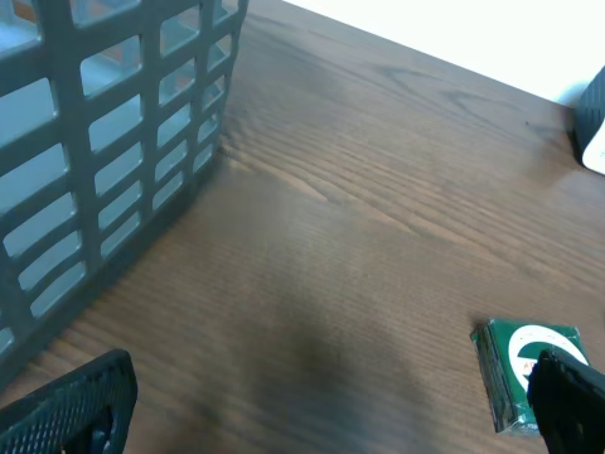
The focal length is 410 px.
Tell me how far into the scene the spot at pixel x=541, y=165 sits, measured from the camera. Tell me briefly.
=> It's 42.4 cm away.
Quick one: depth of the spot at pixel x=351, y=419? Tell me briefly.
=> 21.7 cm from the camera.
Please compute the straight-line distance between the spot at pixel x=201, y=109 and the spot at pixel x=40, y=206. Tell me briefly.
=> They're about 9.6 cm apart.
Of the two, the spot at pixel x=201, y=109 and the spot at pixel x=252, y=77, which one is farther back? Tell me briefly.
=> The spot at pixel x=252, y=77.
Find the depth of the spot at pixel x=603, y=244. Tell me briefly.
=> Roughly 35.8 cm.
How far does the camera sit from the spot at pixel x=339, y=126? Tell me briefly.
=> Estimated at 39.2 cm.
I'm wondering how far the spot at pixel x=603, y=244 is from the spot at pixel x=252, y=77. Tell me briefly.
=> Roughly 37.3 cm in a straight line.
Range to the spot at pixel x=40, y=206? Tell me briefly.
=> Around 13.8 cm.
